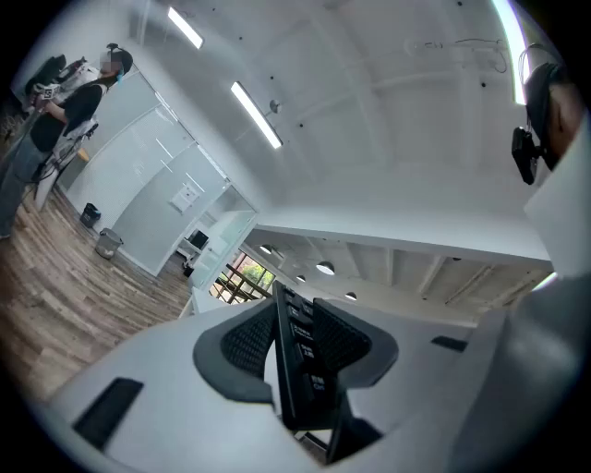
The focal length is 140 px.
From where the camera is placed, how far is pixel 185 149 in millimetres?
1523
